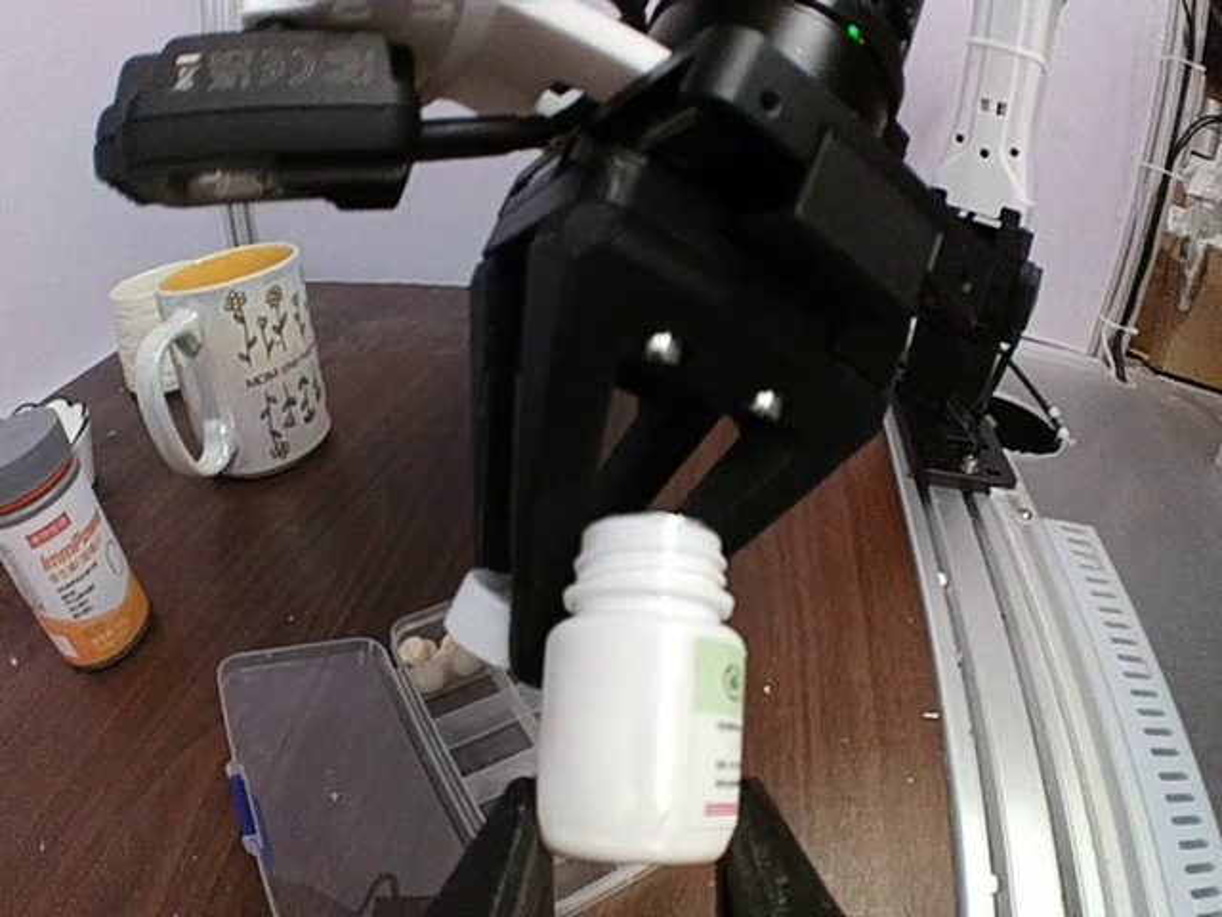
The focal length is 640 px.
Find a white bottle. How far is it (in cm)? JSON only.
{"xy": [646, 667], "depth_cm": 8.0}
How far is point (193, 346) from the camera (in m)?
0.275
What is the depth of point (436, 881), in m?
0.167
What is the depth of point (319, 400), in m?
0.353
